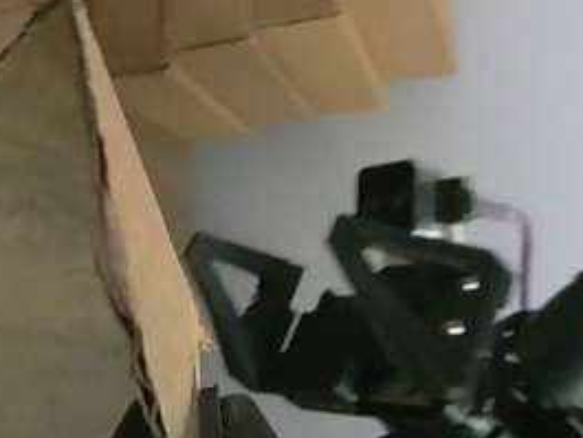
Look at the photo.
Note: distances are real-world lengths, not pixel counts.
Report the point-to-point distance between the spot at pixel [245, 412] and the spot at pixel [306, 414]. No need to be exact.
about 726 mm
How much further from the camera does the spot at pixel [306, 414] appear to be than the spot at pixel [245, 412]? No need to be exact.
about 709 mm
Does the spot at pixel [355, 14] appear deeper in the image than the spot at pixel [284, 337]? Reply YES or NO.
YES
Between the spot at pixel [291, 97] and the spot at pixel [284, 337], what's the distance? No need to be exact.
about 288 mm
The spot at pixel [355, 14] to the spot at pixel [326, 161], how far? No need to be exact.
about 239 mm
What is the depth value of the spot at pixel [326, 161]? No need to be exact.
about 811 mm
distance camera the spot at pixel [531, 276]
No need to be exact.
about 754 mm
